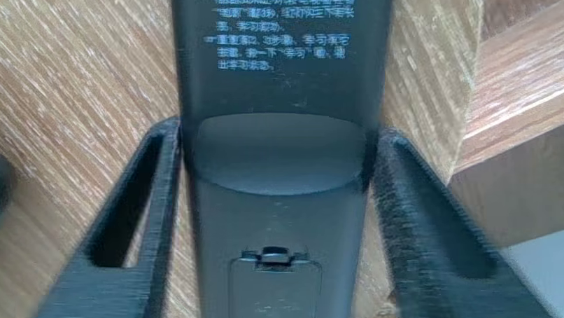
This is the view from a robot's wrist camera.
Is the spot at pixel column 534, row 87 in excess of 28cm from the lens?
No

Where along the depth axis is the spot at pixel column 198, row 271, counting from the camera? Measure in centimeters. Just the number.
13.1

Camera-to-spot at pixel column 420, row 99 range? Measure in centimeters. Just the number.
12.8

Okay, the spot at pixel column 287, row 231 versus the spot at pixel column 373, row 294: which one's closer to the camera?
spot at pixel column 287, row 231

Can you tell how far the spot at pixel column 296, row 246 is from the camera? Measure in centimeters. Just the number.
12.3

How far away from the viewer does the spot at pixel column 2, row 92 sit? Measure in centimeters. Just the number.
12.8

